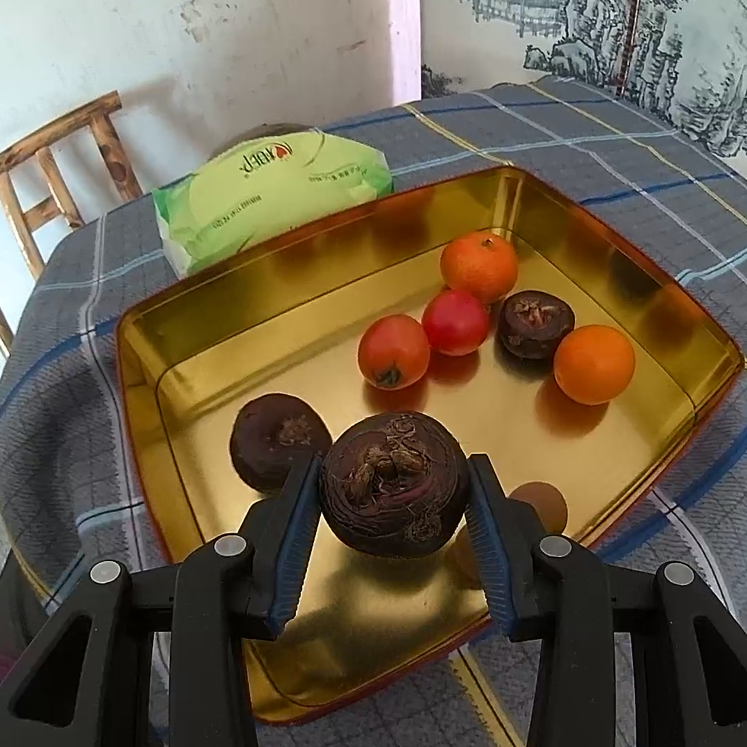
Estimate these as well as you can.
> What does the dark brown fruit near (394, 482) measure across (m)?
Looks like 0.039 m.
> Tell me how far it is between the dark brown fruit near (394, 482) and the small orange near (595, 359). [m]
It comes to 0.114 m.
> Tell me the distance from the camera to the dark brown fruit near (394, 482). [m]
0.104 m, roughly.
